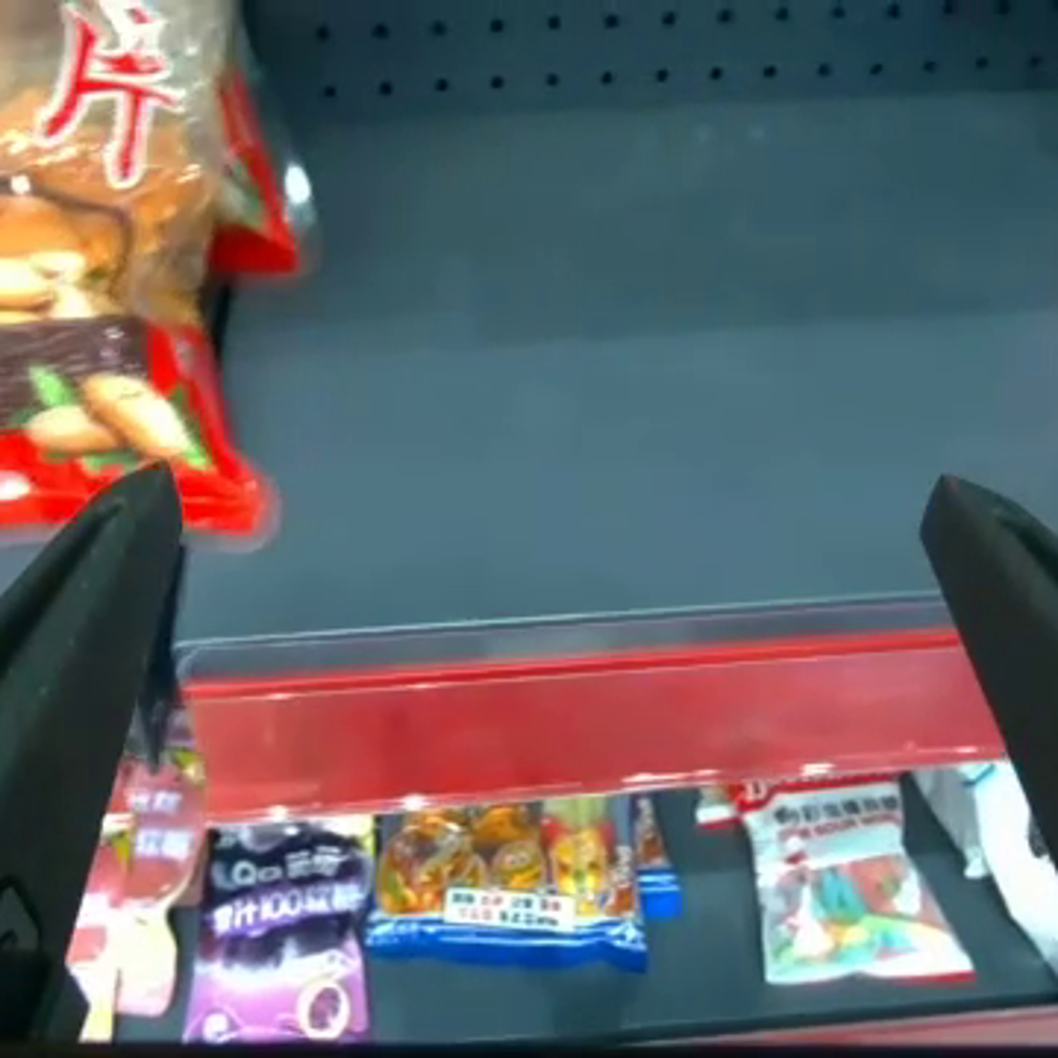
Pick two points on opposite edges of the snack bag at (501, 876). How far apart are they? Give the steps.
Physical size: about 14.6 cm
Endpoints: (381, 869), (636, 884)
Size in the image = sqrt((636 - 381)^2 + (884 - 869)^2) = 255 px
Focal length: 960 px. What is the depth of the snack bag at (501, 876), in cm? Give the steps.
Depth = focal length * physical size / size in the image = 960 * 14.6 / 255 = 55.0 cm
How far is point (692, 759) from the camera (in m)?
0.24
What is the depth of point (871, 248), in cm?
34.9
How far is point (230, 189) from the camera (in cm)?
32.8
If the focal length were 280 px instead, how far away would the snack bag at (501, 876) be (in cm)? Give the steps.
Depth = focal length * physical size / size in the image = 280 * 14.6 / 255 = 16.0 cm
